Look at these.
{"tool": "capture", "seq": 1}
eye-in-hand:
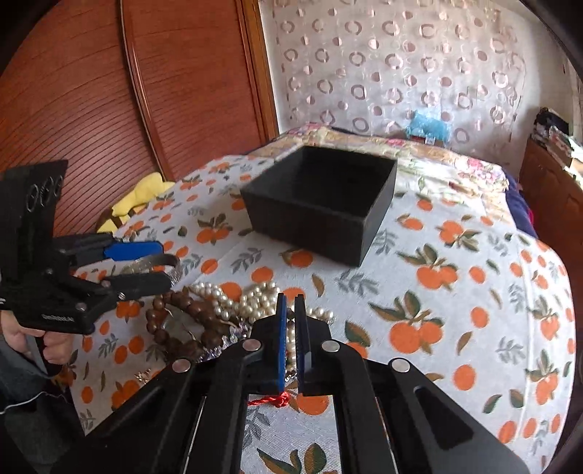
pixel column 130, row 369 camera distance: 14.7 cm
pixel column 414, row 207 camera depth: 24.6 cm
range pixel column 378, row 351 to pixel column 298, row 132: 140.8 cm
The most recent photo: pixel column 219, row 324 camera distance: 15.7 cm
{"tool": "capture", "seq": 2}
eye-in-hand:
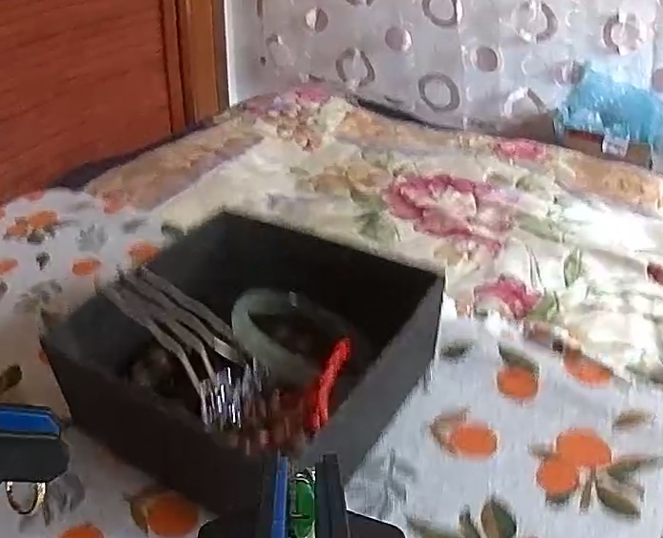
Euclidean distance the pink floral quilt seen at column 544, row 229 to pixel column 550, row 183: 21.3 cm
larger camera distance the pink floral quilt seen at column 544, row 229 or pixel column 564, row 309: the pink floral quilt seen at column 544, row 229
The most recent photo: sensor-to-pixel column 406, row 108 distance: 214.7 cm
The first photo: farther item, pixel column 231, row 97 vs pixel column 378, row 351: pixel column 231, row 97
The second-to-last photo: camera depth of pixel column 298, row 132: 130.1 cm
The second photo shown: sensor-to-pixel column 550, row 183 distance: 119.5 cm
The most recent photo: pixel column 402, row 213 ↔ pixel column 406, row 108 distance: 120.9 cm
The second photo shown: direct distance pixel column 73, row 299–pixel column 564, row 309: 68.6 cm
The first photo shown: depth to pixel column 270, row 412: 12.2 cm
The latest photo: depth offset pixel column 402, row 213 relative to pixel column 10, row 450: 91.0 cm
